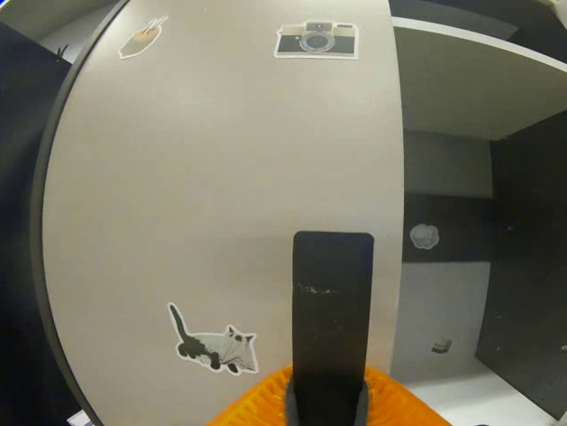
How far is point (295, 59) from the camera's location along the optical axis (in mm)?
158

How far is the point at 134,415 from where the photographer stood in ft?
0.520

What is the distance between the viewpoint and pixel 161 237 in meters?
0.160

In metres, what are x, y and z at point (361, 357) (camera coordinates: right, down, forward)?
(0.033, 0.072, 0.109)

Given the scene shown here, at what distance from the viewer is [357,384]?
0.351 feet

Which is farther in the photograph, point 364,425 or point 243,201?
point 243,201

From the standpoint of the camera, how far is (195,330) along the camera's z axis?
153 millimetres

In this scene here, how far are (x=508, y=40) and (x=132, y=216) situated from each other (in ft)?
1.764

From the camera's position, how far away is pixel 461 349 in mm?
388

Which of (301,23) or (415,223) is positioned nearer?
(301,23)

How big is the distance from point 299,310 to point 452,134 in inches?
16.87

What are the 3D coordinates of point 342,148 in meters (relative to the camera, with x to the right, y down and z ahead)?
(0.031, -0.040, 0.149)

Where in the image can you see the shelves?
(473,78)

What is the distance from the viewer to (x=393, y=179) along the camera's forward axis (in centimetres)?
14.4

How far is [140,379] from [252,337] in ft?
0.349

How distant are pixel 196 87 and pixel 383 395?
0.714ft

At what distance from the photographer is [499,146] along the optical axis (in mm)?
360

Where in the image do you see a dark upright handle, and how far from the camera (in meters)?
(332,306), 0.114 meters
